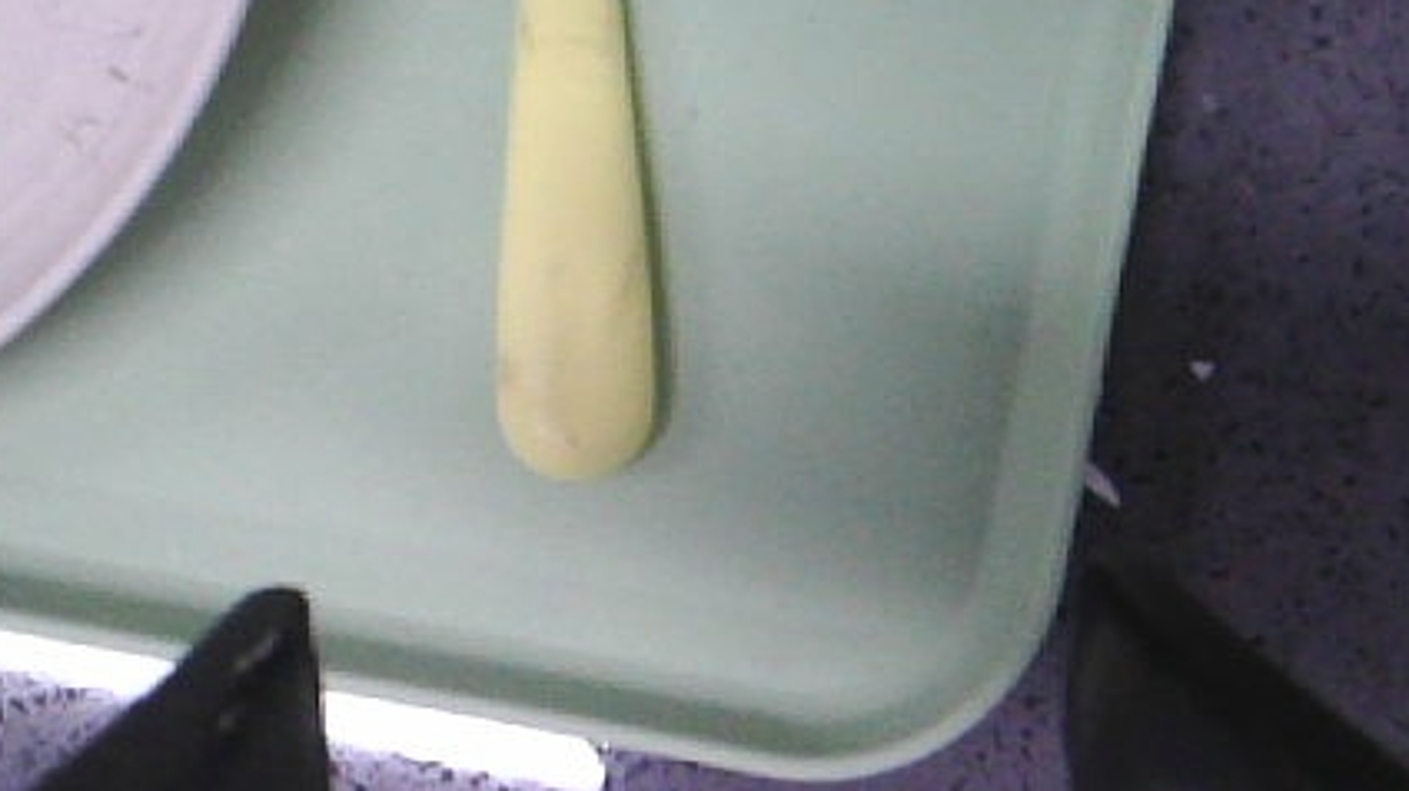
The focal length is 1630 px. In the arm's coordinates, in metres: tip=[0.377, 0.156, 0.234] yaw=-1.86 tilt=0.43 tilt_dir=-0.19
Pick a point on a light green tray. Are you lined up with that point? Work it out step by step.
Light green tray: pixel (965, 157)
Going straight down, the gripper lands at: (764, 530)
Error right in the image ≈ 0.031 m
Error up in the image ≈ 0.053 m
Image right, in the arm's axes = (cos(yaw), sin(yaw)) = (cos(-1.86), sin(-1.86)) = (-0.285, -0.958)
Image up, in the arm's axes = (-sin(yaw), cos(yaw)) = (0.958, -0.285)
Move = error right × image right + error up × image up = 0.031 × (-0.285, -0.958) + 0.053 × (0.958, -0.285) = (0.042, -0.045) m
New position = tip + move = (0.377, 0.156) + (0.042, -0.045) = (0.419, 0.111) m
Length of the move = √(0.042² + (-0.045)²) = 0.062 m
Lined up (within 0.02 m)? 0.062 ≥ 0.02, so no
